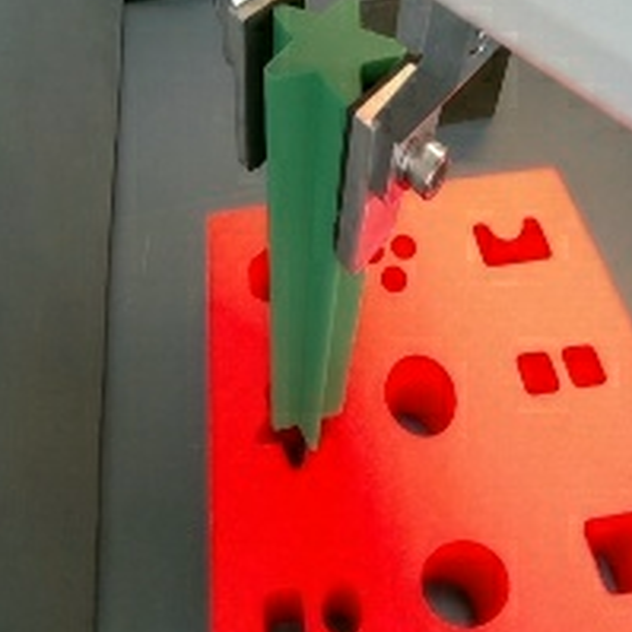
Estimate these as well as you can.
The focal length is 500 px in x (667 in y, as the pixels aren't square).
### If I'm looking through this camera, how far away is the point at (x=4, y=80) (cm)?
That's 33.4 cm.

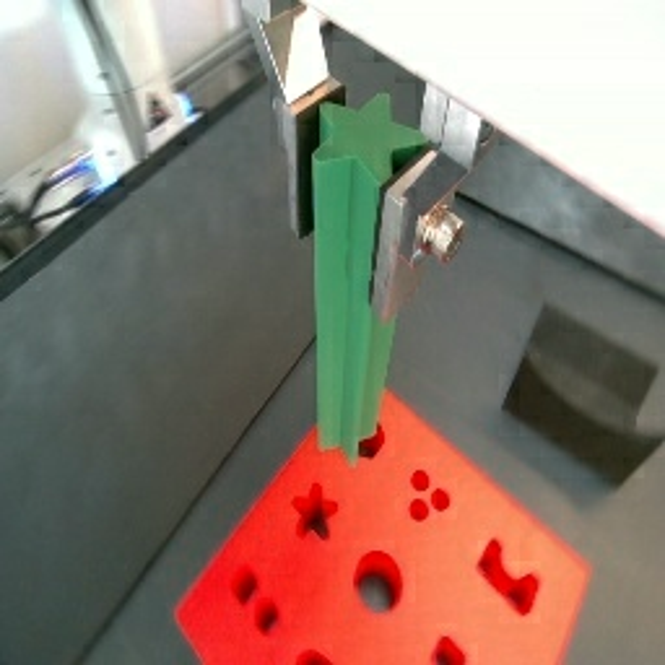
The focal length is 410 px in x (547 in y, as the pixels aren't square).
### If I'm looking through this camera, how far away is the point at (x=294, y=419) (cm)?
That's 44.5 cm.

